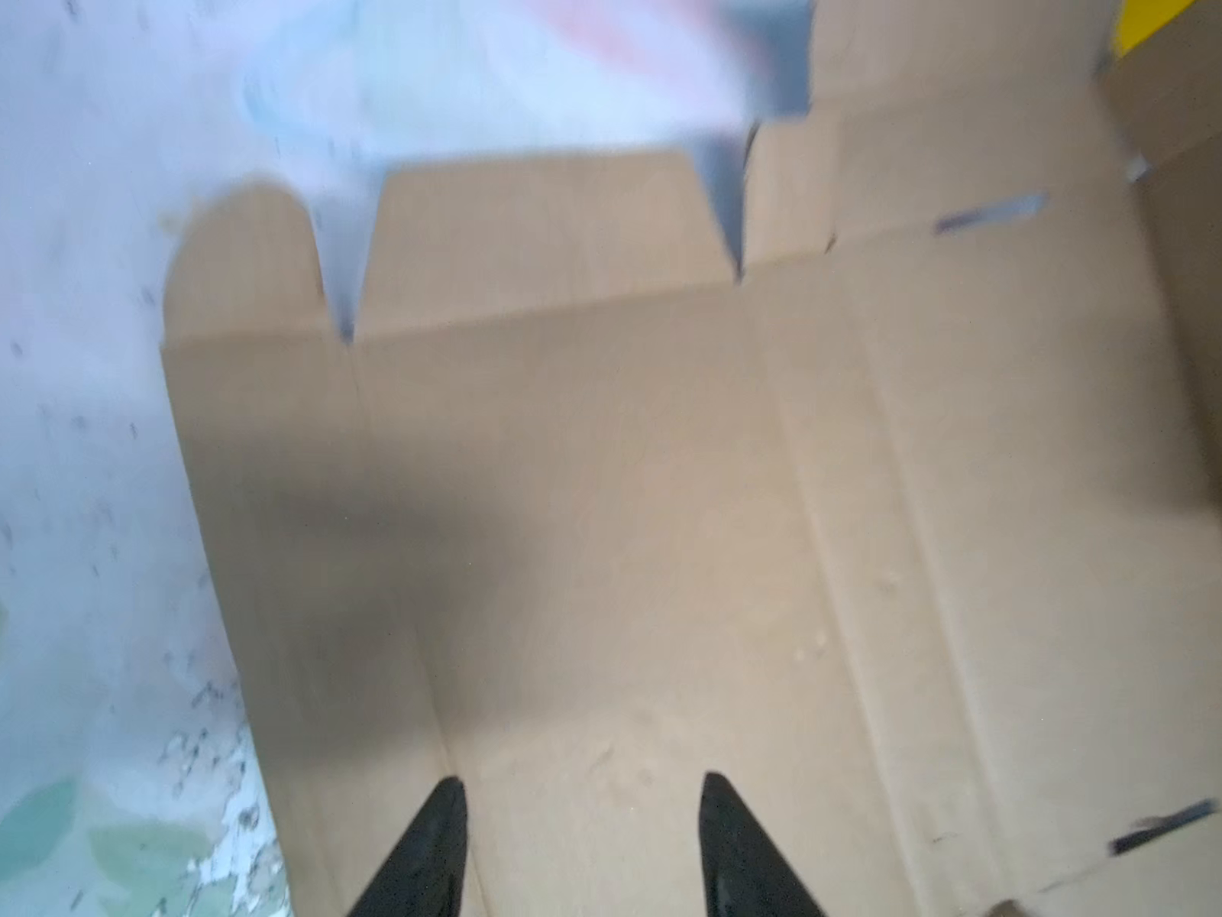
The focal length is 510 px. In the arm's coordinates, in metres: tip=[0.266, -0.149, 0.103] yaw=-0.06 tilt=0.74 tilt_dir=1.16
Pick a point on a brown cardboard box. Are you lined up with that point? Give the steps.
Brown cardboard box: at (807, 529)
Spot straight below the gripper: (492, 719)
Error right in the picture ≈ 0.122 m
Error up in the picture ≈ 0.063 m
Picture right, in the arm's axes = (cos(yaw), sin(yaw)) = (cos(-0.06), sin(-0.06)) = (0.998, -0.060)
Picture up, in the arm's axes = (-sin(yaw), cos(yaw)) = (0.060, 0.998)
Move = error right · picture right + error up · picture up = 0.122 · (0.998, -0.060) + 0.063 · (0.060, 0.998) = (0.126, 0.056) m
New position = tip + move = (0.266, -0.149) + (0.126, 0.056) = (0.392, -0.093) m
Distance to move = √(0.126² + 0.056²) = 0.138 m
Lined up (within 0.02 m)? 0.138 ≥ 0.02, so no
